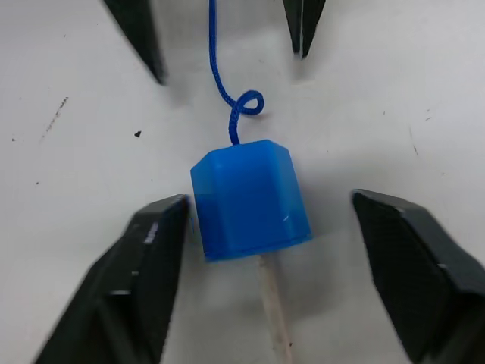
the blue block at [251, 212] real width: 3.2 centimeters
